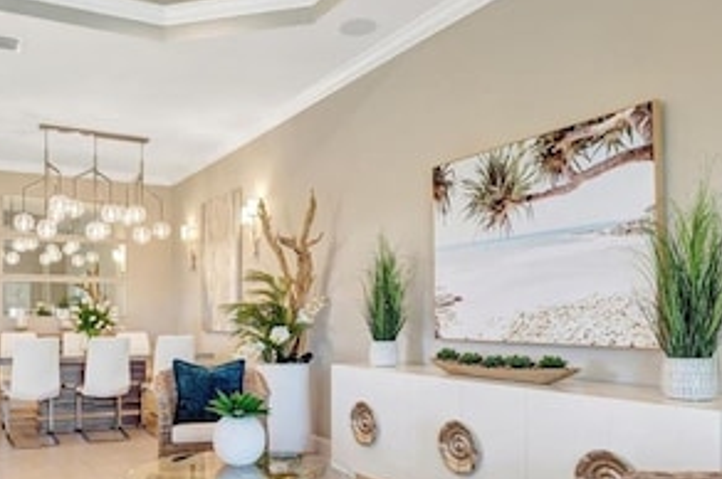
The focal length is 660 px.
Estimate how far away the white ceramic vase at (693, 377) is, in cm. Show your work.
Endpoints: (661, 379), (718, 379)
Actual size ≈ 21.1 cm
Size in pixels = 718 - 661 = 57 px
Distance = focal length * actual size / size in pixels = 660 * 21.1 / 57 = 244.3 cm
